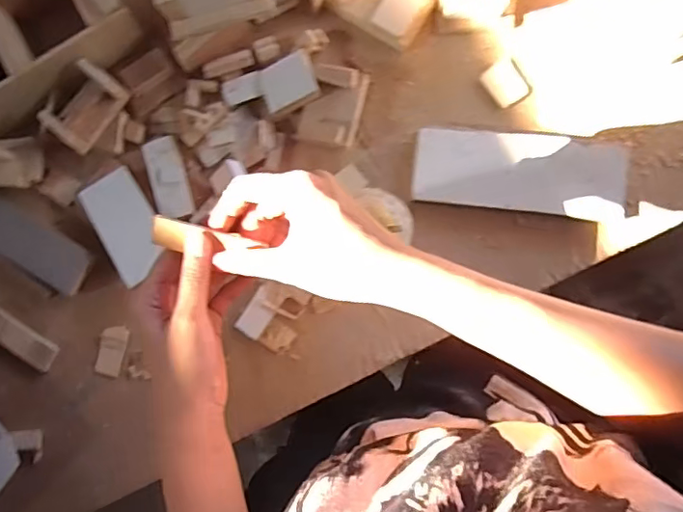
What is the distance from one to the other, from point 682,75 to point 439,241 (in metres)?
0.268

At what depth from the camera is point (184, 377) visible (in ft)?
1.054

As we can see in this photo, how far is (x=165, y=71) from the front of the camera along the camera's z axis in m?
0.525

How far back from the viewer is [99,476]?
1.749 ft

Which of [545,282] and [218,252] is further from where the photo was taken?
[545,282]

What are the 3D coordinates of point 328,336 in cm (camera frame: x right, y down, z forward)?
(-1.4, 7.8, 53.1)

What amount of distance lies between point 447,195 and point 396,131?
3.13 inches

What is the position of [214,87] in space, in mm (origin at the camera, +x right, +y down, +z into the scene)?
(-128, -168, 538)

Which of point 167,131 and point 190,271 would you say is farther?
point 167,131

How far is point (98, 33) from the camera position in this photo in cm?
48.3

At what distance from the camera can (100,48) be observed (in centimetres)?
49.6

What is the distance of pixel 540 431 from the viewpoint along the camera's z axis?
325 millimetres

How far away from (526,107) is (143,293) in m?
0.395

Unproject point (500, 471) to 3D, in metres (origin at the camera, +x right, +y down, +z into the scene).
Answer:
(0.083, 0.115, 0.297)

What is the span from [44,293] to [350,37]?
1.300 feet

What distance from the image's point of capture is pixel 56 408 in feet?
1.691

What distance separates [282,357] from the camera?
1.718ft

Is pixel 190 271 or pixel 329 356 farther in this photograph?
pixel 329 356

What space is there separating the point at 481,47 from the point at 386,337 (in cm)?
29.2

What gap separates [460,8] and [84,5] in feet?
1.120

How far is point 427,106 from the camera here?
0.547 m
